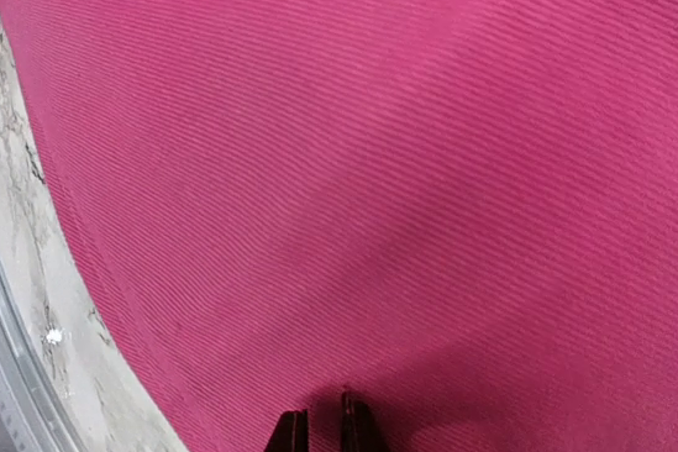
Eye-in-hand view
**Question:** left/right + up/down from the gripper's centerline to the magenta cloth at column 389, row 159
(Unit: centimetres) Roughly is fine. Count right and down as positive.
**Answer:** (2, -6)

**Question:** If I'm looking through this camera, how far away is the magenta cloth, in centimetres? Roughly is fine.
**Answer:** 10

